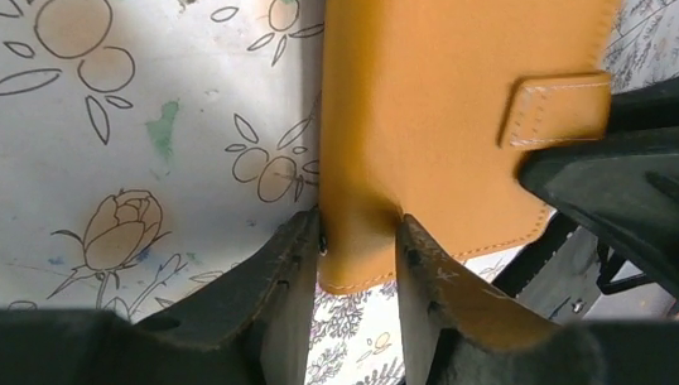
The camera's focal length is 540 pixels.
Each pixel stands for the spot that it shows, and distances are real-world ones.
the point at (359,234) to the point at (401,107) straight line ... 4 centimetres
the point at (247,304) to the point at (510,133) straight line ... 9 centimetres
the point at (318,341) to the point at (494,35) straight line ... 11 centimetres
